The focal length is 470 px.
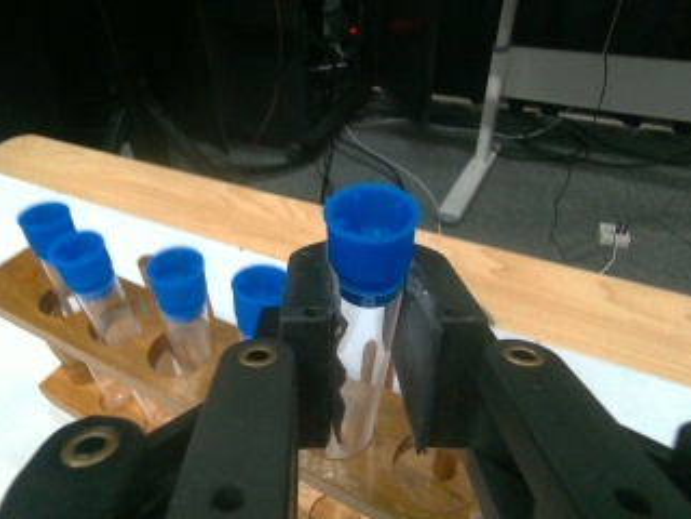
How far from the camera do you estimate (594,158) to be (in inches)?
66.01

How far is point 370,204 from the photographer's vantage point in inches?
2.85

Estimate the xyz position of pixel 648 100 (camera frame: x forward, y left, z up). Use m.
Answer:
(1.344, -0.837, 0.440)

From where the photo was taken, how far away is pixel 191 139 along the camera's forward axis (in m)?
1.54

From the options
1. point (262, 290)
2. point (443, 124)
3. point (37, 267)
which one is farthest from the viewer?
point (443, 124)

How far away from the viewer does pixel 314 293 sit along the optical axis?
8.0 centimetres

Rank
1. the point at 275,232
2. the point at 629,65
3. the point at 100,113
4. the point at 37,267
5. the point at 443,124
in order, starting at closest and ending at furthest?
the point at 37,267, the point at 275,232, the point at 629,65, the point at 100,113, the point at 443,124

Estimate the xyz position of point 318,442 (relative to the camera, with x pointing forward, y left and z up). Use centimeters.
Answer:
(8.3, 0.5, -3.3)

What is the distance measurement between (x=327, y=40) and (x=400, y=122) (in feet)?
1.45

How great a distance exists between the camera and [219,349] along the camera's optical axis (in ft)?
0.52

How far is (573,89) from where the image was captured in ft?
4.63

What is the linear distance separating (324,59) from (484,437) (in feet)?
5.99

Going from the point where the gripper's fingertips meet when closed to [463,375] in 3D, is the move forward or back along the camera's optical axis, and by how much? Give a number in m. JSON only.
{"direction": "back", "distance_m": 0.036}

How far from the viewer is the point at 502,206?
4.822 feet

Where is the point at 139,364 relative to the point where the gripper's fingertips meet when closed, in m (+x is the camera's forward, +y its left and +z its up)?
(0.042, 0.072, -0.029)

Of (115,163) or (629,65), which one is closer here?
(115,163)

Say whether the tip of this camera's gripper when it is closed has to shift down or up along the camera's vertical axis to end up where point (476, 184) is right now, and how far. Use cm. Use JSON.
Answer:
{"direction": "up", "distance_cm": 24.3}

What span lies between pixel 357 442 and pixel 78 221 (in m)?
0.35

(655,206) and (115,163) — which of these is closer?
(115,163)

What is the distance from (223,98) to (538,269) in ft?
4.59

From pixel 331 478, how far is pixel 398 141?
1.81 m

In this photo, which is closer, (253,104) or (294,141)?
(253,104)

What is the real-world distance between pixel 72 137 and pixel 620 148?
1.83 meters

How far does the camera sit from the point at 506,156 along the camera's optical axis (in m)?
1.70

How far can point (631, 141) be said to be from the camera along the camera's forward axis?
1751 millimetres

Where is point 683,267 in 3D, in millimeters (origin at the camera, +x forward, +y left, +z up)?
(1252, -864, -20)

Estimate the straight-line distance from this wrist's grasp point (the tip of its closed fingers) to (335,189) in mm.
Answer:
1496
